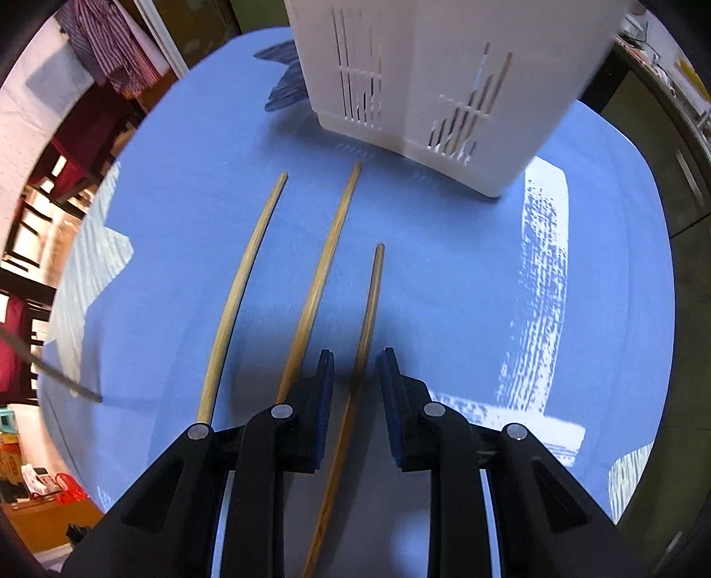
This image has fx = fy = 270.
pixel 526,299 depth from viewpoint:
134 millimetres
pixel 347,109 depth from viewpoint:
135 millimetres
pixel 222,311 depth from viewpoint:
141 millimetres
